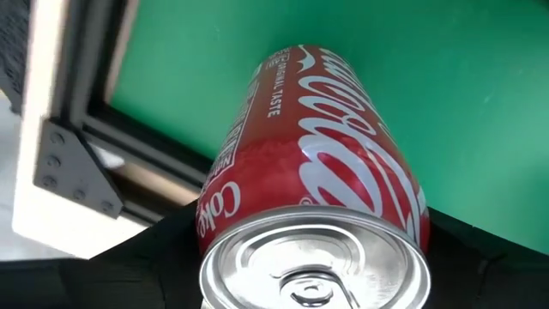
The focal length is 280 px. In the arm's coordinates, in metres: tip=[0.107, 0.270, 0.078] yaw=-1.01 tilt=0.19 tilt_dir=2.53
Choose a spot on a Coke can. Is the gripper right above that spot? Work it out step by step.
Coke can: at (317, 179)
Spot straight below the gripper: (302, 205)
Offset right in the image ≈ 0.005 m
Offset up in the image ≈ 0.027 m
Image right, in the arm's axes = (cos(yaw), sin(yaw)) = (cos(-1.01), sin(-1.01)) = (0.532, -0.847)
Image up, in the arm's axes = (-sin(yaw), cos(yaw)) = (0.847, 0.532)
Move = offset right × image right + offset up × image up = 0.005 × (0.532, -0.847) + 0.027 × (0.847, 0.532) = (0.026, 0.010) m
Goal = tip + move = (0.107, 0.270) + (0.026, 0.010) = (0.133, 0.280) m
Distance to move = √(0.026² + 0.010²) = 0.028 m
Lined up (within 0.02 m)? 0.028 ≥ 0.02, so no
